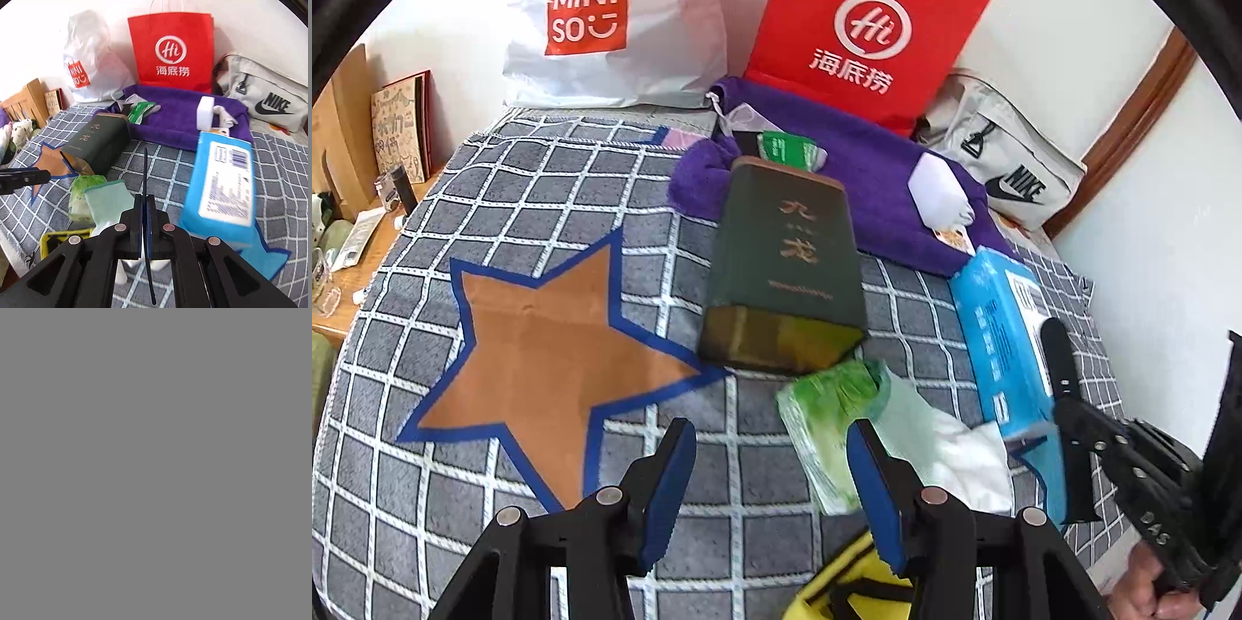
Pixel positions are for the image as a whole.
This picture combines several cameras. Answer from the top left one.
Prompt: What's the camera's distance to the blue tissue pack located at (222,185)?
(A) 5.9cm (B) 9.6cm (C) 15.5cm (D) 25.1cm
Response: C

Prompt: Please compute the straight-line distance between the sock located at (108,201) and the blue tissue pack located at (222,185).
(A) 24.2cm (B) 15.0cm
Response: B

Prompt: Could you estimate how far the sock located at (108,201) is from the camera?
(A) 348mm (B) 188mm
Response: B

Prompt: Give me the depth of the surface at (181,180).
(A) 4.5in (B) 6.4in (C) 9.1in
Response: C

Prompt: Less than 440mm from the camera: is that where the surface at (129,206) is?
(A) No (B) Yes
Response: B

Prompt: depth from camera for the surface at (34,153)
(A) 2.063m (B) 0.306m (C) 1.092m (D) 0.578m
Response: B

